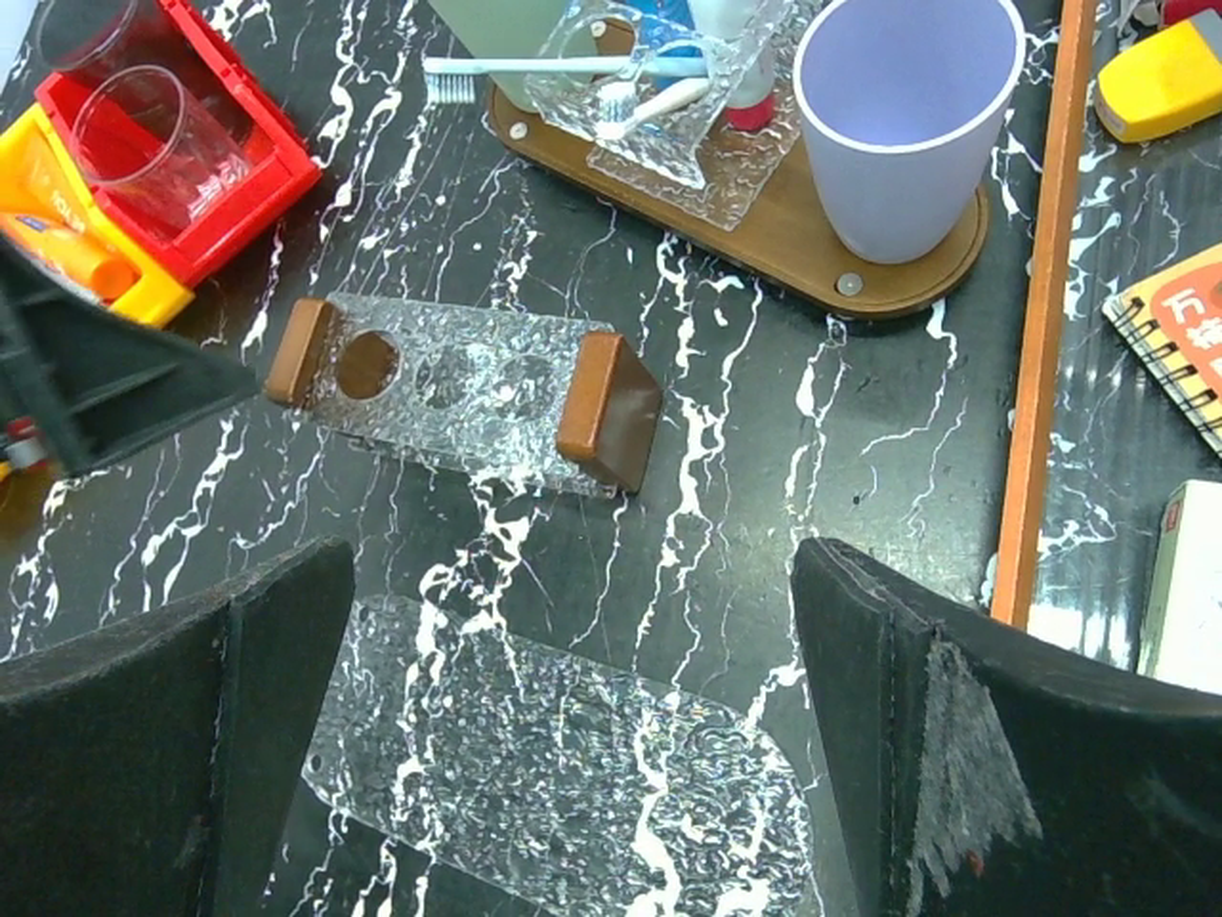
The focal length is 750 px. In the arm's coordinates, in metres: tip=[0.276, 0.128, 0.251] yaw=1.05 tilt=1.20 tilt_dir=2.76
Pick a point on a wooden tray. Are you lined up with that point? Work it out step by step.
Wooden tray: pixel (783, 239)
Where the gripper would land, going straight down: (751, 635)
Gap right in the picture ~ 0.033 m
Gap up in the picture ~ 0.191 m
Picture right, in the arm's axes = (cos(yaw), sin(yaw)) = (cos(1.05), sin(1.05)) = (0.498, 0.867)
Picture up, in the arm's axes = (-sin(yaw), cos(yaw)) = (-0.867, 0.498)
Move = gap right * picture right + gap up * picture up = 0.033 * (0.498, 0.867) + 0.191 * (-0.867, 0.498) = (-0.149, 0.124) m
Target = tip + move = (0.276, 0.128) + (-0.149, 0.124) = (0.127, 0.252) m
Distance to move = sqrt((-0.149)**2 + 0.124**2) = 0.194 m
Lined up (within 0.02 m)? 0.194 >= 0.02, so no
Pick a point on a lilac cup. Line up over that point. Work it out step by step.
Lilac cup: pixel (902, 81)
Where the gripper would land, going straight down: (751, 635)
Gap right in the picture ~ 0.091 m
Gap up in the picture ~ 0.215 m
Picture right, in the arm's axes = (cos(yaw), sin(yaw)) = (cos(1.05), sin(1.05)) = (0.498, 0.867)
Picture up, in the arm's axes = (-sin(yaw), cos(yaw)) = (-0.867, 0.498)
Move = gap right * picture right + gap up * picture up = 0.091 * (0.498, 0.867) + 0.215 * (-0.867, 0.498) = (-0.141, 0.186) m
Target = tip + move = (0.276, 0.128) + (-0.141, 0.186) = (0.135, 0.314) m
Distance to move = sqrt((-0.141)**2 + 0.186**2) = 0.233 m
Lined up before the move (within 0.02 m)? 0.233 >= 0.02, so no
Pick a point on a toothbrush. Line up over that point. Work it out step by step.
Toothbrush: pixel (690, 90)
Where the gripper would land, going straight down: (751, 635)
Gap right in the picture ~ 0.004 m
Gap up in the picture ~ 0.226 m
Picture right, in the arm's axes = (cos(yaw), sin(yaw)) = (cos(1.05), sin(1.05)) = (0.498, 0.867)
Picture up, in the arm's axes = (-sin(yaw), cos(yaw)) = (-0.867, 0.498)
Move = gap right * picture right + gap up * picture up = 0.004 * (0.498, 0.867) + 0.226 * (-0.867, 0.498) = (-0.194, 0.116) m
Target = tip + move = (0.276, 0.128) + (-0.194, 0.116) = (0.082, 0.244) m
Distance to move = sqrt((-0.194)**2 + 0.116**2) = 0.226 m
Lined up before the move (within 0.02 m)? 0.226 >= 0.02, so no
